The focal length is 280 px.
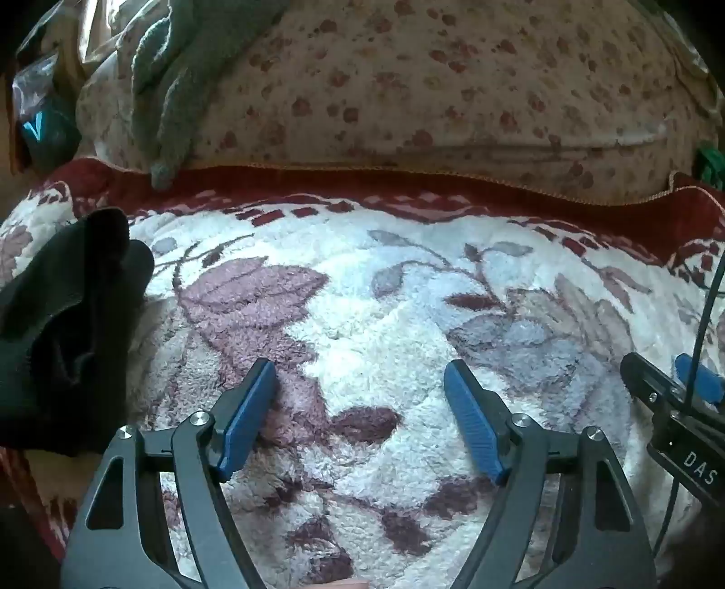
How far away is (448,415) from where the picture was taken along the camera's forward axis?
0.11m

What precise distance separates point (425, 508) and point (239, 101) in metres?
0.42

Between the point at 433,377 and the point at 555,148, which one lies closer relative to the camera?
the point at 433,377

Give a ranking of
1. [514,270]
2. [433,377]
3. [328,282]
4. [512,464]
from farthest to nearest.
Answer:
[514,270]
[328,282]
[433,377]
[512,464]

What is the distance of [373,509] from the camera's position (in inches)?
3.19

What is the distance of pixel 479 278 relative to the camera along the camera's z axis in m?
0.17

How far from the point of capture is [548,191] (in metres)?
0.30

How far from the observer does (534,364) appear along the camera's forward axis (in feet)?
0.42

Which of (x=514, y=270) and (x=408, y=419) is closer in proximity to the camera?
(x=408, y=419)

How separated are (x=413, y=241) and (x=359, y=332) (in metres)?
0.09

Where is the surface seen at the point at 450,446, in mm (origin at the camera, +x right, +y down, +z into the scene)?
(39, 63, 102)

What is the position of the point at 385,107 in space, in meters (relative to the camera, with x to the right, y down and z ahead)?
(0.031, -0.220, 0.270)

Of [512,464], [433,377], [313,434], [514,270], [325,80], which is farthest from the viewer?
[325,80]

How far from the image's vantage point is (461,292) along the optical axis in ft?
0.53

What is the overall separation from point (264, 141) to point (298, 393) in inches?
12.21

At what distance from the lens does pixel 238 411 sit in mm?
78

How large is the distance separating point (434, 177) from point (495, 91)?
0.16 metres

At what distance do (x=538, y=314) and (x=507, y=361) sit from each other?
0.165 ft

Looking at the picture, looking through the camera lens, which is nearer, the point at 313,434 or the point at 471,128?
the point at 313,434

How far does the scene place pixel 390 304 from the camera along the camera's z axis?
145mm

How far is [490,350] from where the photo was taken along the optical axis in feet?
0.44

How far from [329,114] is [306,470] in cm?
33.7

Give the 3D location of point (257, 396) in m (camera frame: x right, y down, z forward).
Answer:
(-0.036, 0.036, 0.091)
